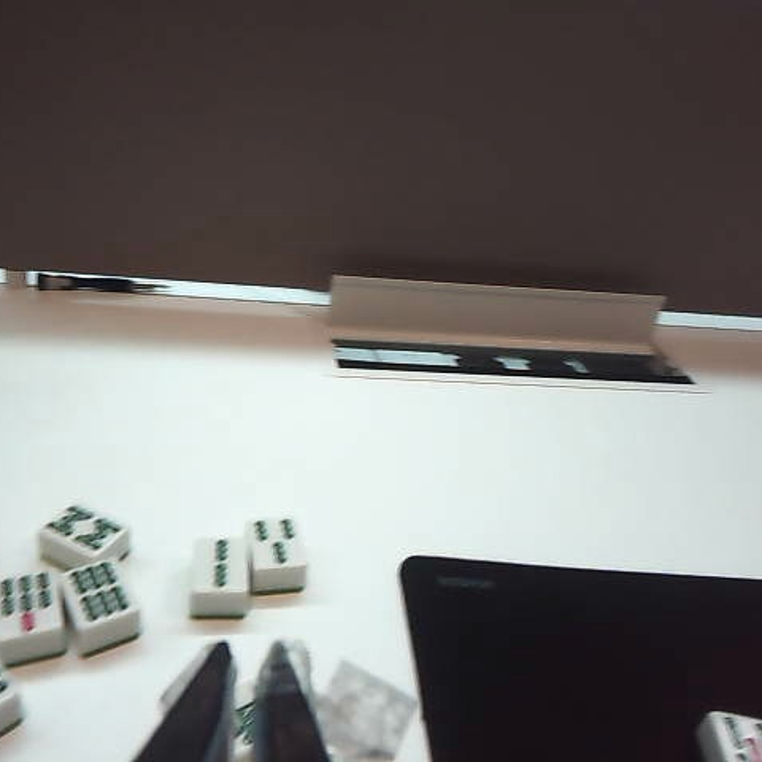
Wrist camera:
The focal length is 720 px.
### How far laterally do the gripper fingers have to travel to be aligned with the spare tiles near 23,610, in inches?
left by 5.8 inches

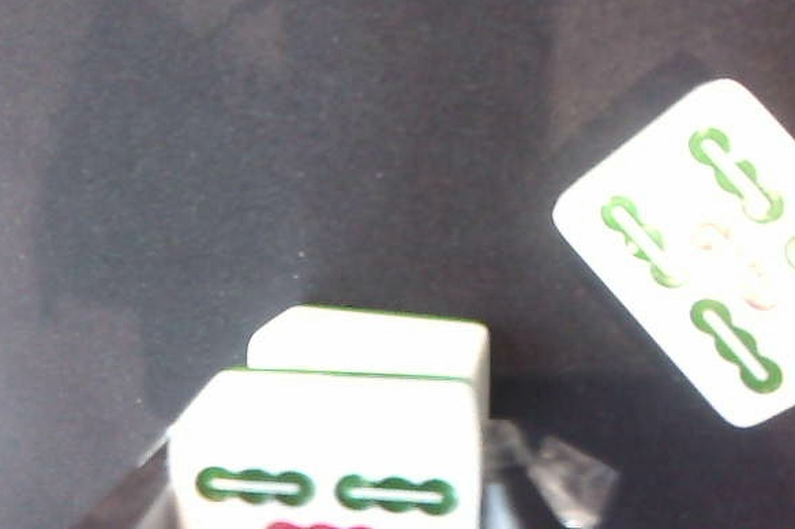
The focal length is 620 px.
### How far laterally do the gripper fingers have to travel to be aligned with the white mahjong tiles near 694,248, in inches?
right by 2.2 inches

